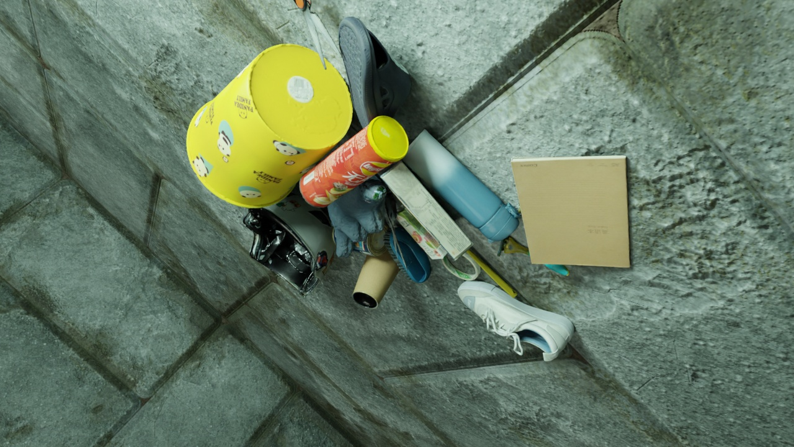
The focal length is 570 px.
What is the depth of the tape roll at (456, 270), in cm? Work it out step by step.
Edges: (444, 266), (479, 266)
True span across the line of sight ≈ 7.1 cm
Span in the image = 479 - 444 = 35 px
Distance from the camera = focal length · true span / span in the image = 570 · 7.1 / 35 = 115.6 cm
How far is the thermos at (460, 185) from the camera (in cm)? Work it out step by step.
Edges: (410, 144), (511, 233)
True span across the line of sight ≈ 22.0 cm
Span in the image = √((511 - 410)² + (233 - 144)²) = 135 px
Distance from the camera = focal length · true span / span in the image = 570 · 22.0 / 135 = 92.9 cm
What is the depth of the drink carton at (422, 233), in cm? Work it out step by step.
Edges: (397, 206), (443, 258)
True span across the line of sight ≈ 13.4 cm
Span in the image = √((443 - 397)² + (258 - 206)²) = 69 px
Distance from the camera = focal length · true span / span in the image = 570 · 13.4 / 69 = 110.7 cm
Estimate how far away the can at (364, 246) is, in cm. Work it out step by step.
Edges: (333, 241), (384, 243)
True span across the line of sight ≈ 11.2 cm
Span in the image = √((384 - 333)² + (243 - 241)²) = 51 px
Distance from the camera = focal length · true span / span in the image = 570 · 11.2 / 51 = 125.2 cm
